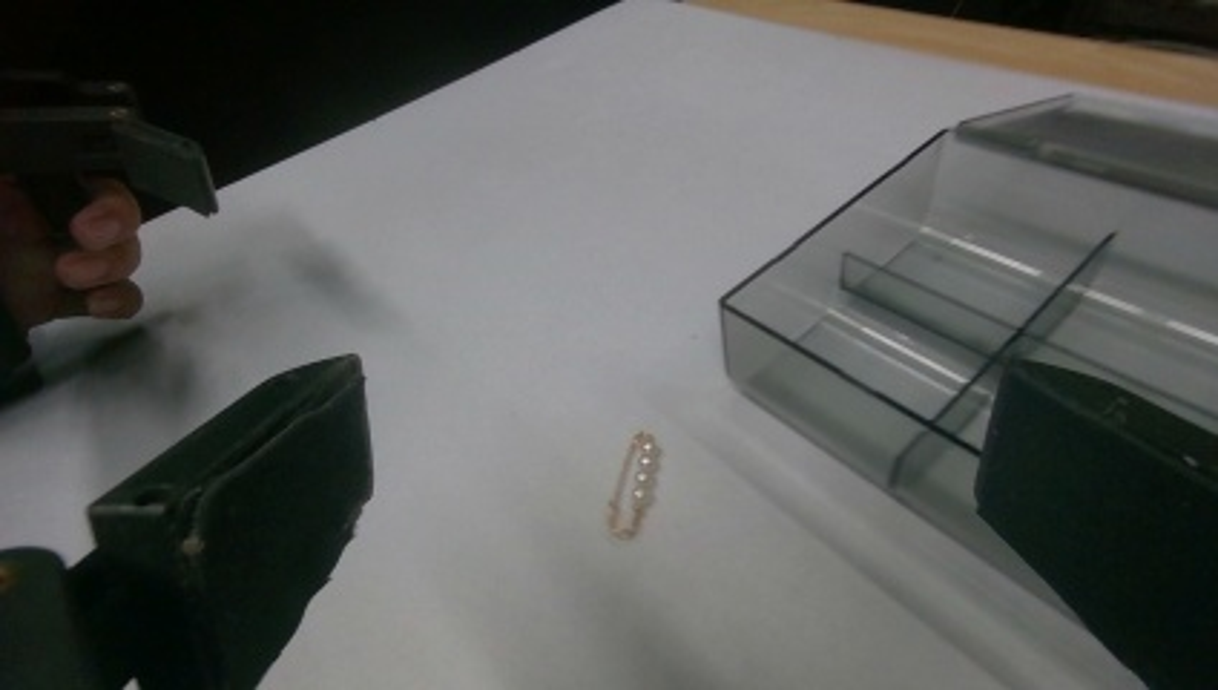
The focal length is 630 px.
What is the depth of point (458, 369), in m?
0.25
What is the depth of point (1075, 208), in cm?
21.1
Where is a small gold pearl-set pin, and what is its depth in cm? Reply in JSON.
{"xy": [633, 484], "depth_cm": 19.9}
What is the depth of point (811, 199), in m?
0.28
